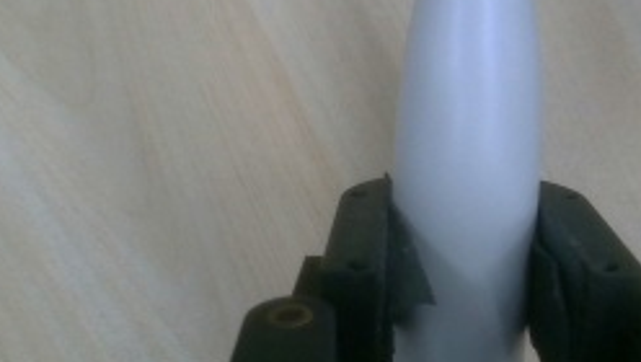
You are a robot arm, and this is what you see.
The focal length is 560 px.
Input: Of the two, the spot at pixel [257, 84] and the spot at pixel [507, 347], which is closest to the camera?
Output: The spot at pixel [507, 347]
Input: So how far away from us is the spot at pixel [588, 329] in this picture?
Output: 6.8 cm
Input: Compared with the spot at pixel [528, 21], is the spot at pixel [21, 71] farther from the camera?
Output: Yes
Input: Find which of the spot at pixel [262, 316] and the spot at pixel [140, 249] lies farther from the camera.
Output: The spot at pixel [140, 249]
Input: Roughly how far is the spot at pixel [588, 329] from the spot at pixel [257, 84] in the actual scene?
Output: 10.5 cm
